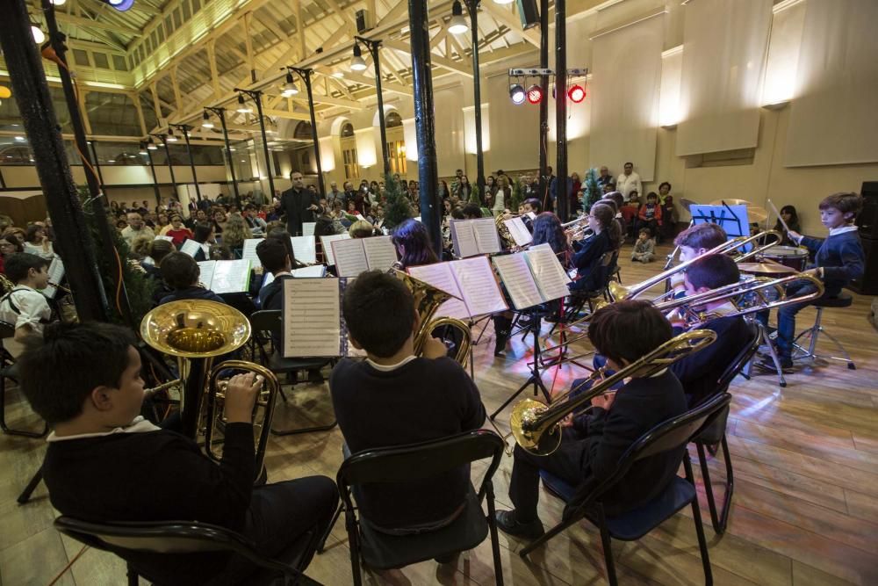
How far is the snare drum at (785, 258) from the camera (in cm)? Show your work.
Endpoints: (764, 250), (806, 266)
True size ~ 39.1 cm
Size in the image = sqrt((806 - 764)**2 + (266 - 250)**2) = 45 px
Focal length ~ 390 px
Depth = focal length * true size / size in the image = 390 * 39.1 / 45 = 338.9 cm
